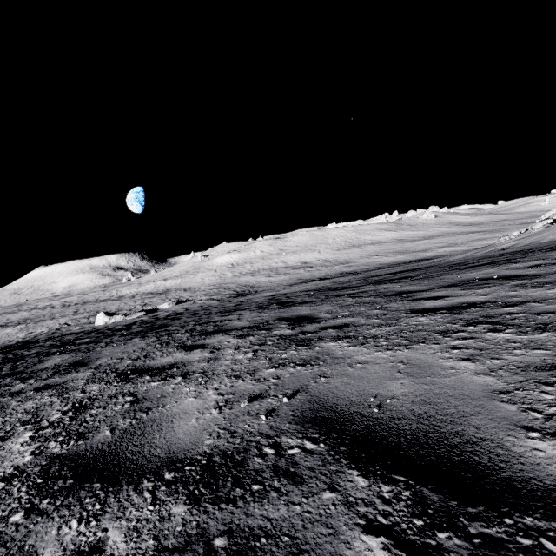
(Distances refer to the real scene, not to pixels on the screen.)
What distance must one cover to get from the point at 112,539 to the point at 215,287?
44030 millimetres

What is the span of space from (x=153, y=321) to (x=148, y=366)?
10.4m

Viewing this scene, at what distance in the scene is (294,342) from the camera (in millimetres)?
3609

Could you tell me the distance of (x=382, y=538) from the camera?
2.94ft

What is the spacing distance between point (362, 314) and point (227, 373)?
8.57 ft

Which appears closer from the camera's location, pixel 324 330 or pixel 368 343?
pixel 368 343

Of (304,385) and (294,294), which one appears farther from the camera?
(294,294)

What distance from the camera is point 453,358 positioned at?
2.17m

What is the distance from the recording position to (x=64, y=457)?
1.82 meters

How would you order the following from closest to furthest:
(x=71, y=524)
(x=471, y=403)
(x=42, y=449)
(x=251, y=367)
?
(x=71, y=524), (x=471, y=403), (x=42, y=449), (x=251, y=367)

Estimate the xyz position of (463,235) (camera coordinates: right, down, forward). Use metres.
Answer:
(34.99, -7.95, 52.44)

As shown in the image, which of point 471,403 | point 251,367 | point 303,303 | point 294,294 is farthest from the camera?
point 294,294

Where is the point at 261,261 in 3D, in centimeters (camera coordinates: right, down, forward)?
(-414, -414, 6800)

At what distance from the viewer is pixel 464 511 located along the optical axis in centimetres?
93

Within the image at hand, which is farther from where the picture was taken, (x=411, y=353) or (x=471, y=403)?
(x=411, y=353)

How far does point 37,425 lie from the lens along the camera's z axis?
8.17 ft

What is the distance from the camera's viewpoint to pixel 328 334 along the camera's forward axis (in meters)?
3.67

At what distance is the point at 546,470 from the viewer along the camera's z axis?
1024mm

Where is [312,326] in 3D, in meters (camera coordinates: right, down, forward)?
(0.55, 0.77, 4.43)

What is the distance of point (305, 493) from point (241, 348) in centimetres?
278

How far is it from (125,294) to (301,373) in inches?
2664

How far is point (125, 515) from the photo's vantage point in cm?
121

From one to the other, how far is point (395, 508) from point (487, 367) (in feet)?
4.57
